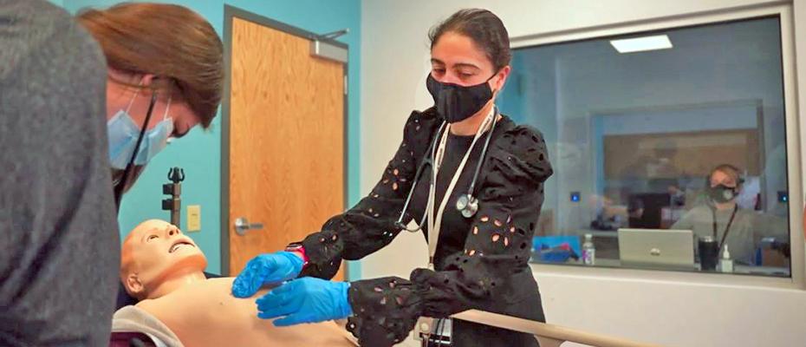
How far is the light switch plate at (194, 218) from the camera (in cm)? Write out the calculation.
Endpoints: (193, 204), (193, 232)
Physical span ≈ 11.3 cm
Span in the image = 232 − 204 = 28 px
Focal length ≈ 610 px
Depth = focal length × physical span ÷ span in the image = 610 × 11.3 ÷ 28 = 246.2 cm
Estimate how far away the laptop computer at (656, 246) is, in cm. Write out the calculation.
Endpoints: (618, 247), (695, 249)
Physical span ≈ 36.4 cm
Span in the image = √((695 − 618)² + (249 − 247)²) = 77 px
Depth = focal length × physical span ÷ span in the image = 610 × 36.4 ÷ 77 = 288.4 cm
